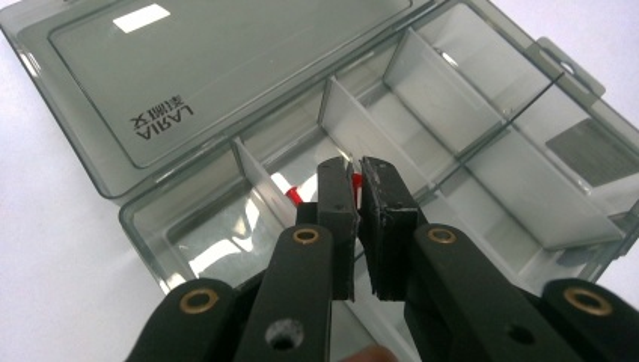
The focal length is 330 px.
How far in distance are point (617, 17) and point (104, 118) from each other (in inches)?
13.42

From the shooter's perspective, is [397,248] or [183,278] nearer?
[397,248]

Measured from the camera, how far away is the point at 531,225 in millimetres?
164

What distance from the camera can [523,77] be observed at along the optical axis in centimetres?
16.8

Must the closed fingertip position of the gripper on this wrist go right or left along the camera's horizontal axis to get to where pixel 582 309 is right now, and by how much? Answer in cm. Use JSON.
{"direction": "right", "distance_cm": 3.4}

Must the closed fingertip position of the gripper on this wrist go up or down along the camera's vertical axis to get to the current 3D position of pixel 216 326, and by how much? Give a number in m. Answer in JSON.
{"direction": "down", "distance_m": 0.017}

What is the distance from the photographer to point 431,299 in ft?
0.217

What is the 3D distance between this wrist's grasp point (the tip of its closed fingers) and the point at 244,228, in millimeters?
63

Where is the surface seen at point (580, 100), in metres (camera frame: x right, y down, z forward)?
(0.128, -0.039, 0.157)

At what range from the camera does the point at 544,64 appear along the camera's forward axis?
0.159 meters

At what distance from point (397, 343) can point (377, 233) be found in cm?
5.8

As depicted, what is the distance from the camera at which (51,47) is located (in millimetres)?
172

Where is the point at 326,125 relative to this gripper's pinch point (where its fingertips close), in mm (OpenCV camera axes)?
(-6, -35, 56)

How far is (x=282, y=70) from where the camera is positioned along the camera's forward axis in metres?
0.183

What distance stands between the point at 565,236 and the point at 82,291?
0.713ft

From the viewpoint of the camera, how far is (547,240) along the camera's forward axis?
161mm

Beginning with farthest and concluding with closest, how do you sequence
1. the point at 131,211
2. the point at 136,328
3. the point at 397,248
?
the point at 136,328, the point at 131,211, the point at 397,248

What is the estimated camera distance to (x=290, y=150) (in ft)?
0.552

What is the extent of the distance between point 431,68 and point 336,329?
5.02 inches

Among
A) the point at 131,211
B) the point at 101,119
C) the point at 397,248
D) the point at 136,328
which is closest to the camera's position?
the point at 397,248

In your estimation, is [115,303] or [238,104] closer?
[115,303]

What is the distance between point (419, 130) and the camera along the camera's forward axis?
0.594ft

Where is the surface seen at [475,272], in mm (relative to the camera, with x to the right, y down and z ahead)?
(30, 17, 61)

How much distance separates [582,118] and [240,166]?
0.168 m

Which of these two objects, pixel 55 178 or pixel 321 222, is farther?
pixel 55 178

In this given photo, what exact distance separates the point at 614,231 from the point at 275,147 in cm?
15.0

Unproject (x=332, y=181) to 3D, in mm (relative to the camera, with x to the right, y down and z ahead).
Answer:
(4, 0, 91)
